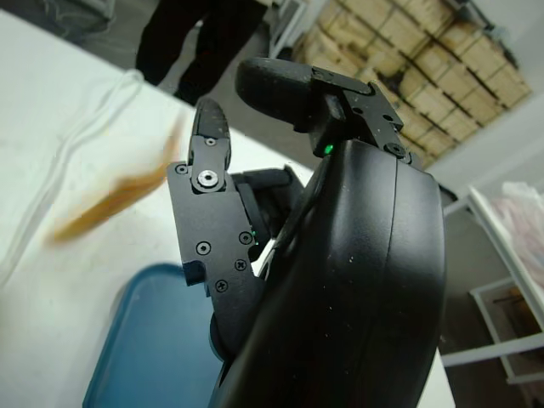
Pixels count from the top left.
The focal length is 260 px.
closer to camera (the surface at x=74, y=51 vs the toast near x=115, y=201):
The toast near x=115, y=201
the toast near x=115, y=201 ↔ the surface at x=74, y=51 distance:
27 cm
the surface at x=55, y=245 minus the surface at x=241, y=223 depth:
15 cm
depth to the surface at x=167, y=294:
25 cm
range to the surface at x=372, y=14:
207 cm
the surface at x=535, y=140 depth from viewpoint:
244 cm
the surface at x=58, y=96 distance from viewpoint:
32 cm
